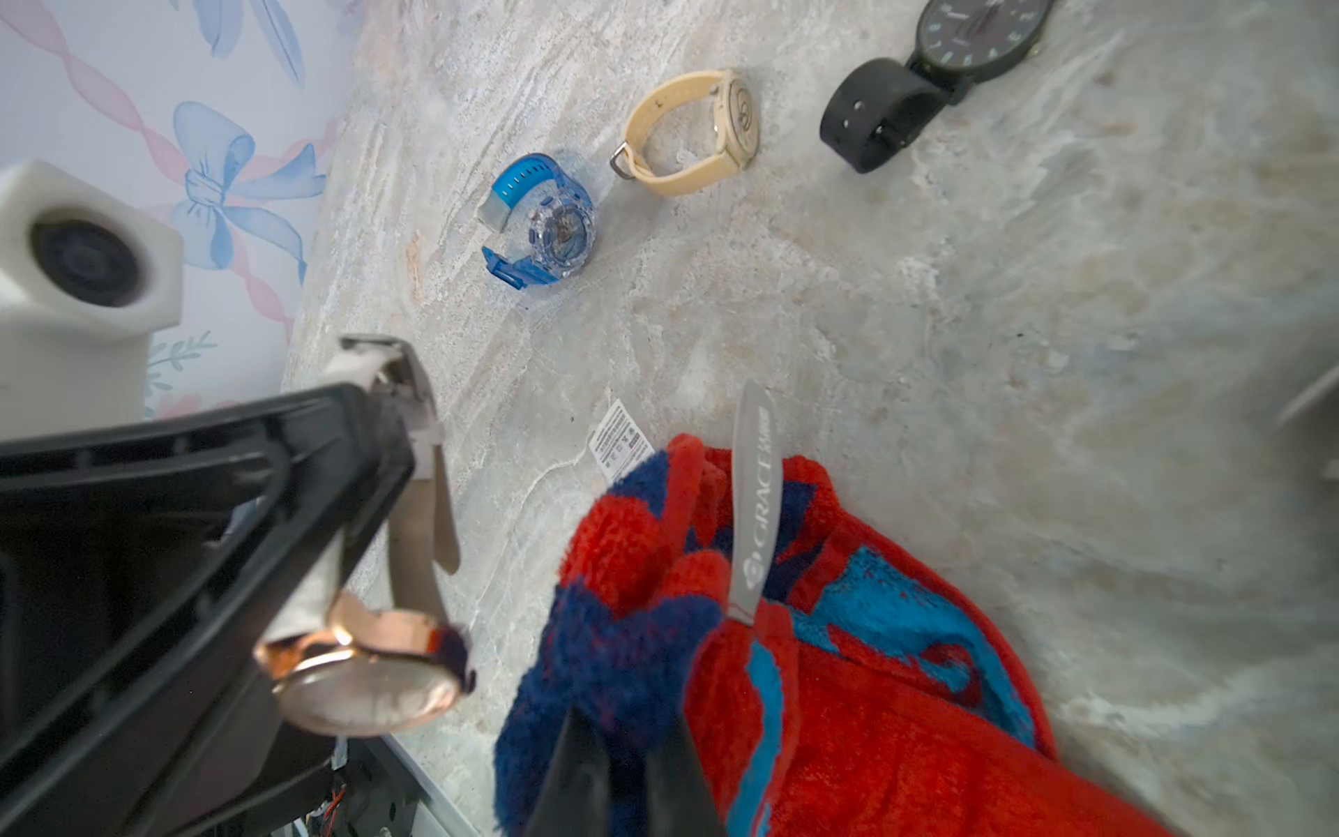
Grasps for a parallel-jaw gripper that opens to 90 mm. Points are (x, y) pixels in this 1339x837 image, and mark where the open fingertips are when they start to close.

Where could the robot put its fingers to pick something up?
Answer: [[654, 219], [724, 65]]

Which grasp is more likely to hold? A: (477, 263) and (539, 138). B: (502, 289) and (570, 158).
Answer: B

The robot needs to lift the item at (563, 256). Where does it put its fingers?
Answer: [[503, 297], [572, 153]]

